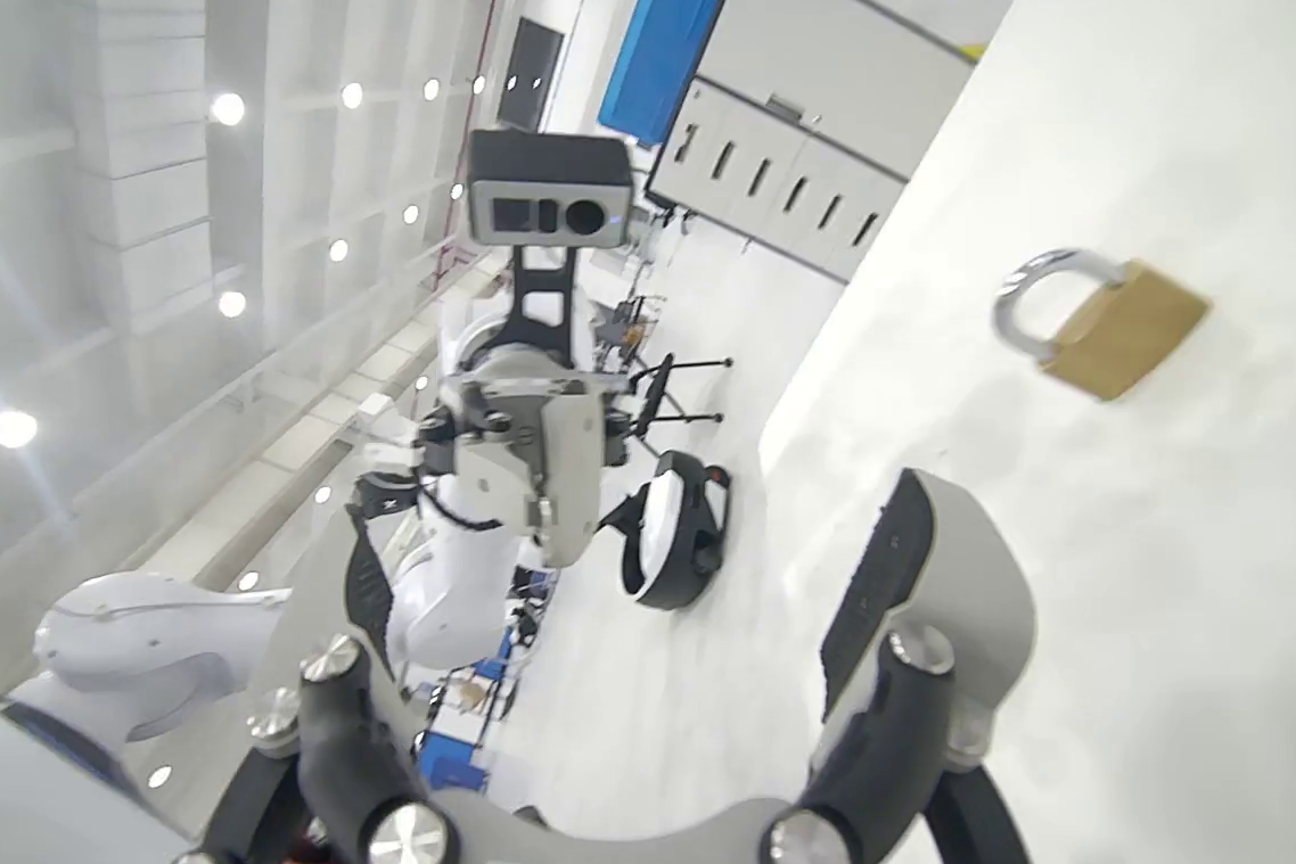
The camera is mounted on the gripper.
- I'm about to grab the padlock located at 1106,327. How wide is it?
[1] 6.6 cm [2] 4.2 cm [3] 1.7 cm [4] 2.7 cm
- 2
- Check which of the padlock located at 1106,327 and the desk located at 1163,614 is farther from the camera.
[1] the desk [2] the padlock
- 2
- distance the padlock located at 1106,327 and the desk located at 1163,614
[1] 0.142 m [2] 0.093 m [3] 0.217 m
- 2
